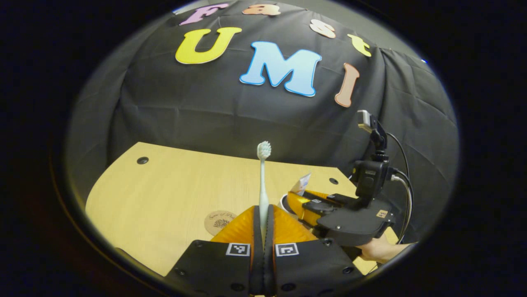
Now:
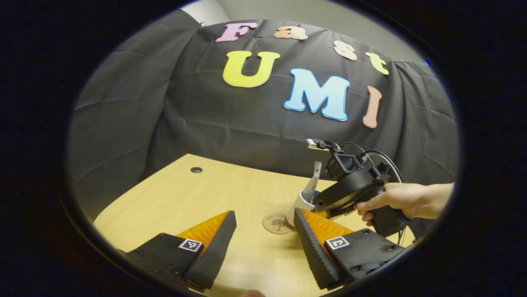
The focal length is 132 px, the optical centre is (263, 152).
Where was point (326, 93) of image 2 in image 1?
[292, 66]
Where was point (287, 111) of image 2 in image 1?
[243, 86]
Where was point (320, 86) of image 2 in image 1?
[285, 58]
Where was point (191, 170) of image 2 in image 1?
[137, 161]
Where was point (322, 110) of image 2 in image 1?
[286, 84]
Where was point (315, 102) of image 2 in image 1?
[278, 76]
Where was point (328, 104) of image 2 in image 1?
[293, 78]
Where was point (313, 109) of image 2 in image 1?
[275, 83]
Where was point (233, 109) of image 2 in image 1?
[182, 87]
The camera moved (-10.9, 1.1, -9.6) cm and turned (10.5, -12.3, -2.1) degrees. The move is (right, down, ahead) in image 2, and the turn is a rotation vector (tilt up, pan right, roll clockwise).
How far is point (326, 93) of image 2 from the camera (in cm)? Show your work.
In image 1: (292, 66)
Lens distortion: too large to triangulate
Depth by eye ≈ 74.9 cm
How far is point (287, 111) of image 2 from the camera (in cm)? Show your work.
In image 1: (243, 86)
Lens distortion: too large to triangulate
Depth by eye ≈ 79.8 cm
